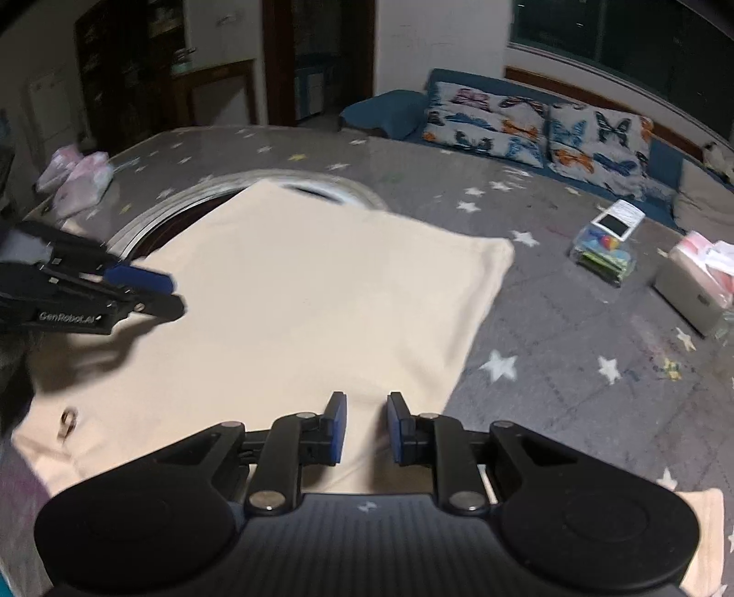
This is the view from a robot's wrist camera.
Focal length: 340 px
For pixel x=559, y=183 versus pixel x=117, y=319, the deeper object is pixel x=559, y=183.
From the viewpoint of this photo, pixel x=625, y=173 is 129.3 cm away.
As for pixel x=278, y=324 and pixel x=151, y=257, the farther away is pixel x=151, y=257.
